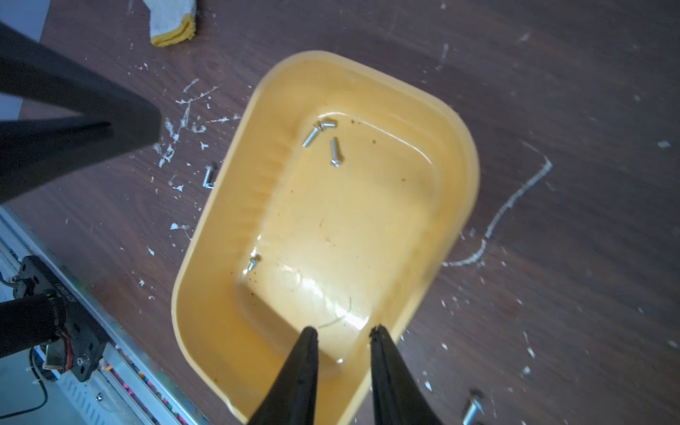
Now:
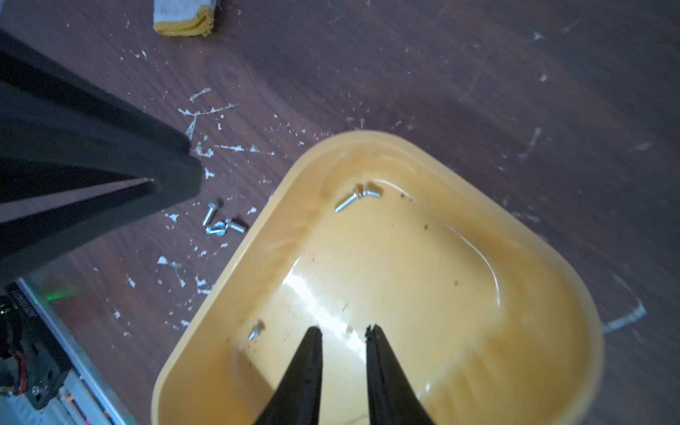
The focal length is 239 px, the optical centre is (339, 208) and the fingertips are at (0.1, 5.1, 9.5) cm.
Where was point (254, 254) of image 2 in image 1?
[233, 186]
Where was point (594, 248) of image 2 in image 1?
[504, 125]
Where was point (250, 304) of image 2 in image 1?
[243, 238]
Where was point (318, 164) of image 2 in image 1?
[273, 89]
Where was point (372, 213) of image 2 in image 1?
[332, 141]
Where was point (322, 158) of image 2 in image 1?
[274, 82]
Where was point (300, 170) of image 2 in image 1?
[259, 94]
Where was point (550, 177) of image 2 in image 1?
[461, 78]
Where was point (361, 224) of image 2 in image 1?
[324, 152]
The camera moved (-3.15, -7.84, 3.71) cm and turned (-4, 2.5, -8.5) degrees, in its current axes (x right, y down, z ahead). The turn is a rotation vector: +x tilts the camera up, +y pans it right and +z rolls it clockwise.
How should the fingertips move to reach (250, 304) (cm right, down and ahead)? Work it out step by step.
Same point in image 1: (243, 238)
Lens distortion: small
Without the rotation = (243, 238) rotated by (4, -2.5, 8.5) degrees = (229, 206)
Parallax in y = 206 - 304 = -98 px
Pixels from centre = 206 - 208 = -2 px
Depth = (focal length × move down - pixels from centre × move ahead) / parallax = (239 × (-7.84) - (-2) × 3.71) / (-98) = (-1873.76 - (-7.42)) / (-98) = -1866.34 / (-98) = 19.0 cm
Right of the camera ≈ -7.1 cm
Down from the camera ≈ 7.1 cm
From the fingertips = (right, down, depth) - fingertips = (-7.1, 7.1, 19.0) - (0.1, 5.1, 9.5) = (-7.2, 2.0, 9.5) cm
Would closing now pinch that exact spot? no
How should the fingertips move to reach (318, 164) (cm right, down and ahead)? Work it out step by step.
Same point in image 1: (273, 89)
Lens distortion: small, but non-square pixels can throw off triangulation
Depth by eye ≈ 13.3 cm
Right of the camera ≈ -1.1 cm
Down from the camera ≈ -2.3 cm
From the fingertips = (right, down, depth) - fingertips = (-1.1, -2.3, 13.3) - (0.1, 5.1, 9.5) = (-1.2, -7.4, 3.8) cm
Would closing now pinch that exact spot? no
